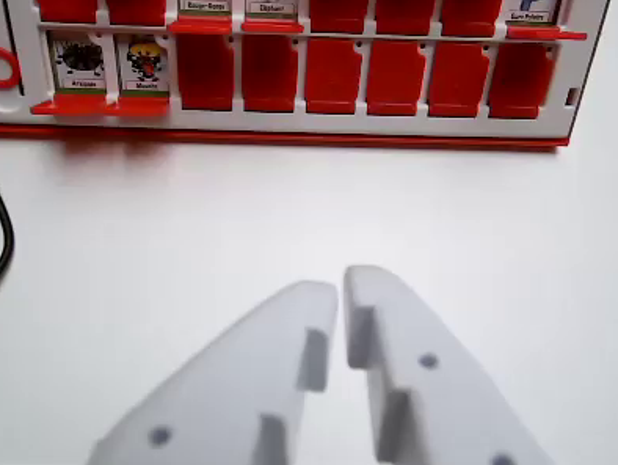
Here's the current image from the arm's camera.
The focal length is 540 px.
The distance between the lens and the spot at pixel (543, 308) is 27 cm.
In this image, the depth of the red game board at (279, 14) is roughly 26 cm.
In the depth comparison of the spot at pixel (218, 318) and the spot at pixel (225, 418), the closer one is the spot at pixel (225, 418).
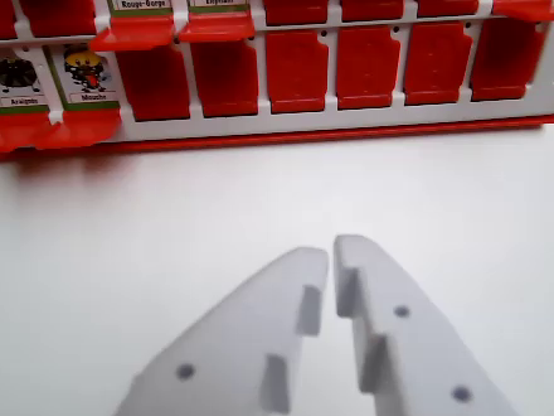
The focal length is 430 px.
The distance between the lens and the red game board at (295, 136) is 21 cm.
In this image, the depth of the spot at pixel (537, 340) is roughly 20 cm.
